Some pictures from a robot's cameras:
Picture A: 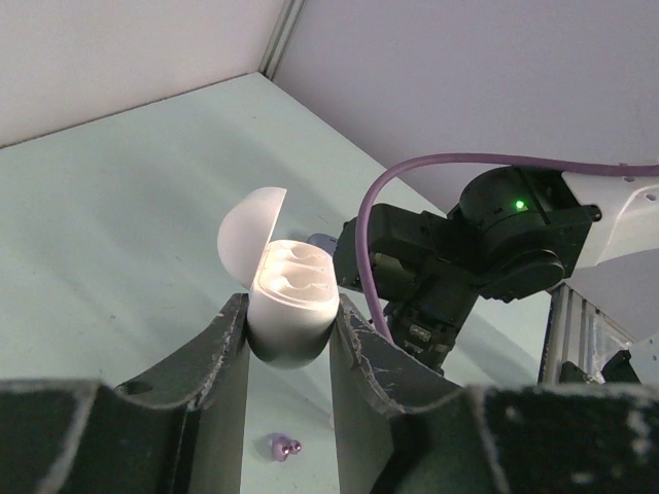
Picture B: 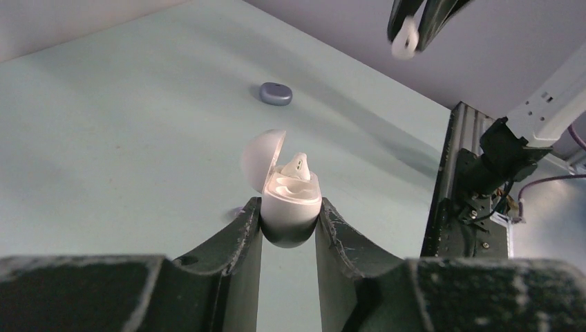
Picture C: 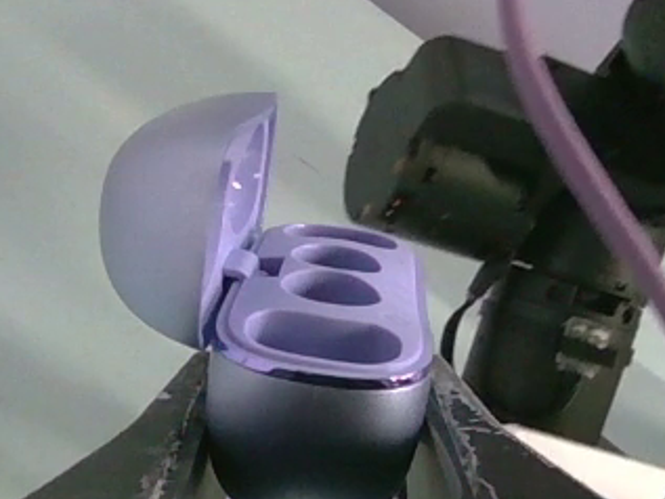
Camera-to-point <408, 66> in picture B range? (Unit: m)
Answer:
0.794 metres.
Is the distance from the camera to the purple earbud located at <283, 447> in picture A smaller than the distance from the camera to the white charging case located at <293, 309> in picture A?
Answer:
Nope.
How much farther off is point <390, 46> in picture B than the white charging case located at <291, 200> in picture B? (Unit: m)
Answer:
0.672 metres.
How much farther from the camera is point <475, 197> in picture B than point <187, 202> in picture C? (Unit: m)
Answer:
0.407 metres.
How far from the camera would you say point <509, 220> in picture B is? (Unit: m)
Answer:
0.541 metres.
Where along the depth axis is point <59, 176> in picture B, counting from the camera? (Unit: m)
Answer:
0.372 metres.
